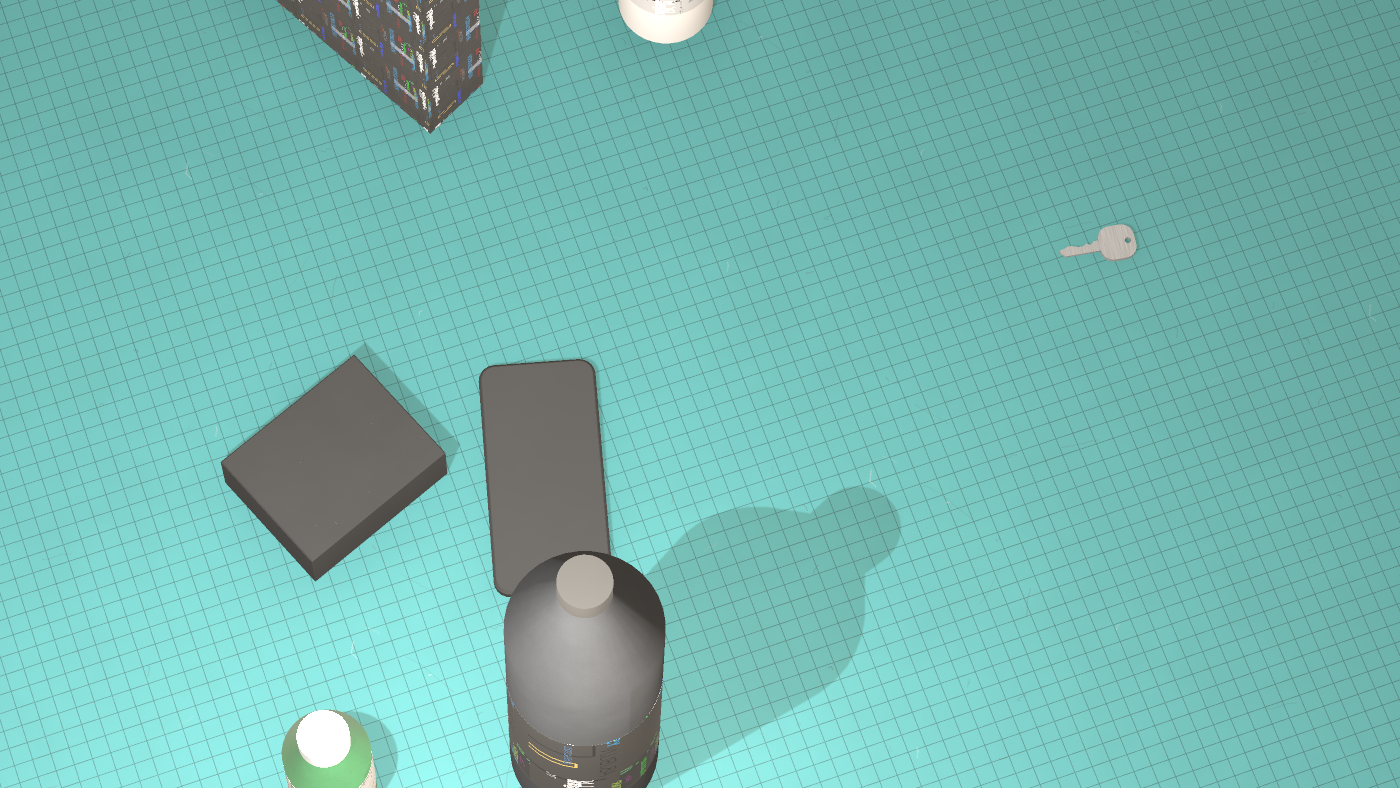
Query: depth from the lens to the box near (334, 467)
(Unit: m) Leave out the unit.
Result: 2.55
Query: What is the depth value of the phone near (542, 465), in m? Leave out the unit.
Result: 2.59
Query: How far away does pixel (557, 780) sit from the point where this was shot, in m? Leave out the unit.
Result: 2.45
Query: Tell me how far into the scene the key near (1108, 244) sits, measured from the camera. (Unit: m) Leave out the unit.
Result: 2.65
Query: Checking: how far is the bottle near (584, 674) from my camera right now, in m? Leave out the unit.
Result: 2.28
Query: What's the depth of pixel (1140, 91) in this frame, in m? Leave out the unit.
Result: 2.70
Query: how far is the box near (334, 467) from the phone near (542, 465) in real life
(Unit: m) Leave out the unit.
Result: 0.13
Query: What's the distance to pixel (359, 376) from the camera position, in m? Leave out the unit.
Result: 2.57
